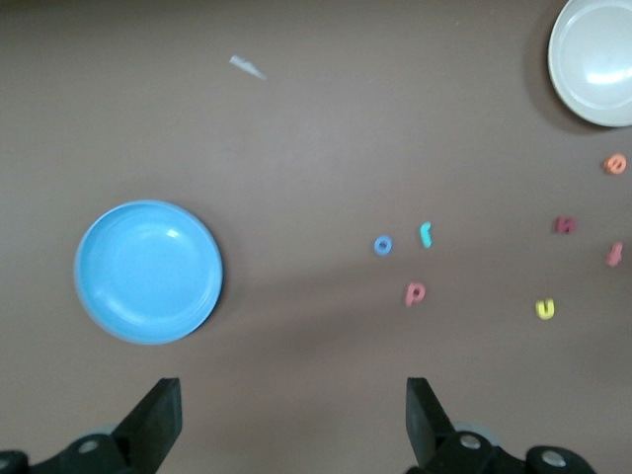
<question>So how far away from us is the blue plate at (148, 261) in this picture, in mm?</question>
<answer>539 mm</answer>
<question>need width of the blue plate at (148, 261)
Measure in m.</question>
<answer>0.196 m</answer>
